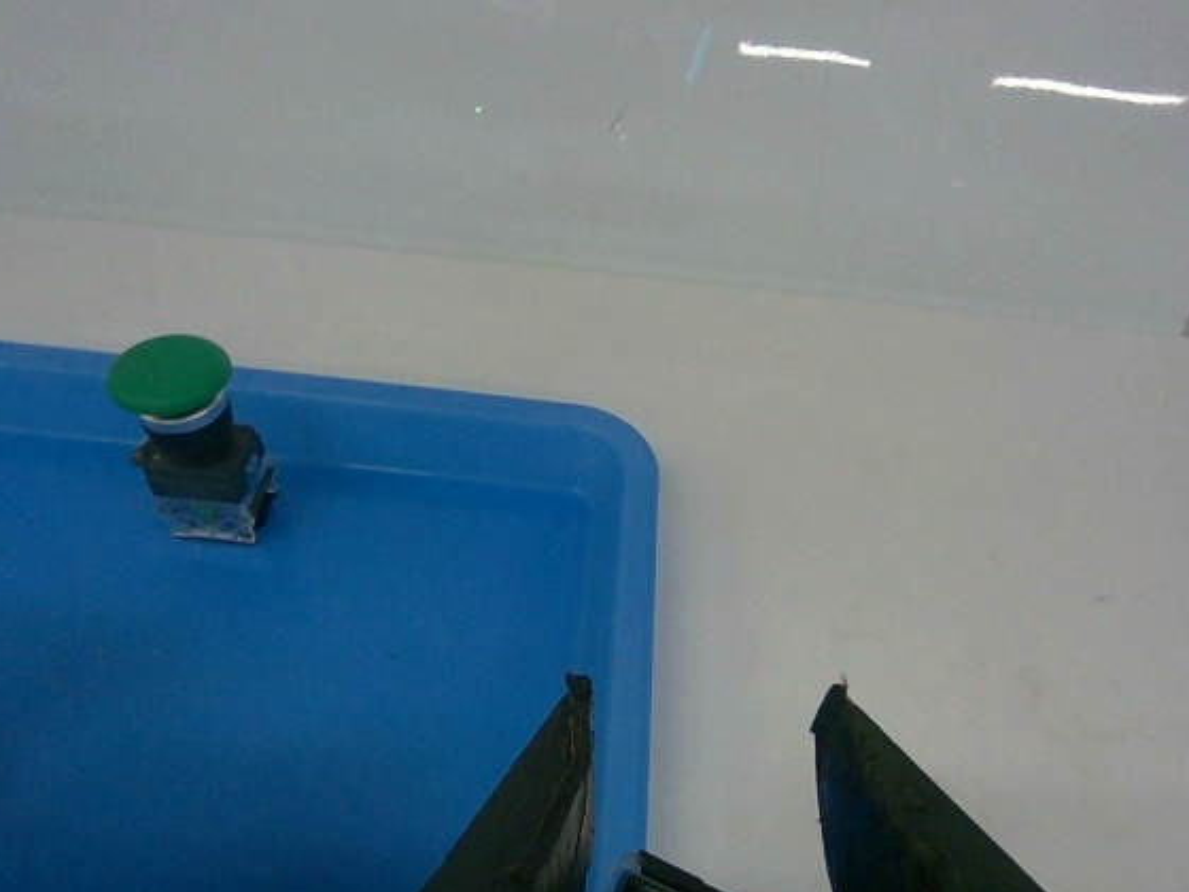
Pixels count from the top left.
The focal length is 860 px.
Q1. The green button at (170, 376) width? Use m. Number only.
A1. 0.037

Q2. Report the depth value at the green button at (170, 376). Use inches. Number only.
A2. 10.7

